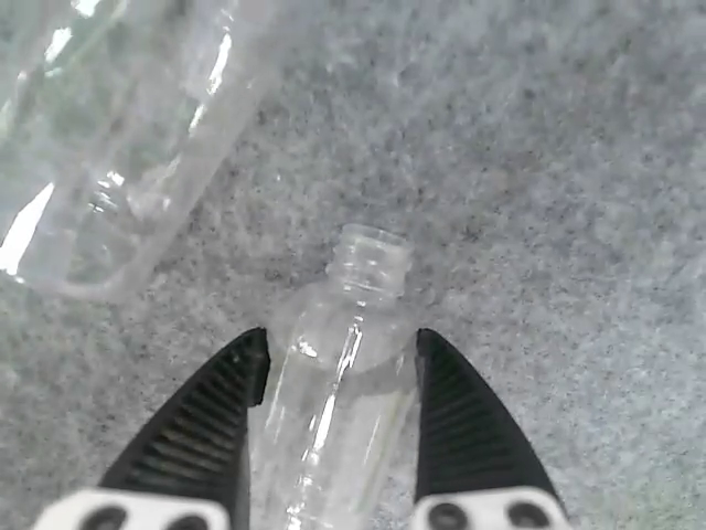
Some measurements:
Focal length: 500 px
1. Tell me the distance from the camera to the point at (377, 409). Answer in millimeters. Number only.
158
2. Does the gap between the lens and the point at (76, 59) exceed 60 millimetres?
Yep.
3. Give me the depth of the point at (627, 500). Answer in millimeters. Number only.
181
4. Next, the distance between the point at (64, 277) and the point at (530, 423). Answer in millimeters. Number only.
147
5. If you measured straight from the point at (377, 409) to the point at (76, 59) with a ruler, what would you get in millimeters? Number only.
125
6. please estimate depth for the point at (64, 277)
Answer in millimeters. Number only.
134
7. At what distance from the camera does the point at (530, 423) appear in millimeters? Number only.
164
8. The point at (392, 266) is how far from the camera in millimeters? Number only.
141
